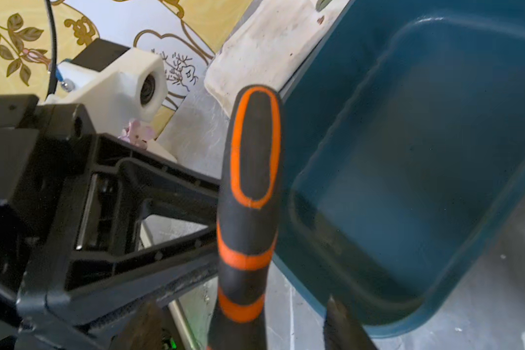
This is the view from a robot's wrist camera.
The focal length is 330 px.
lateral correction for the storage box seen at column 442, row 146: Right
end effector advance needed to reach the storage box seen at column 442, row 146: 15.5 cm
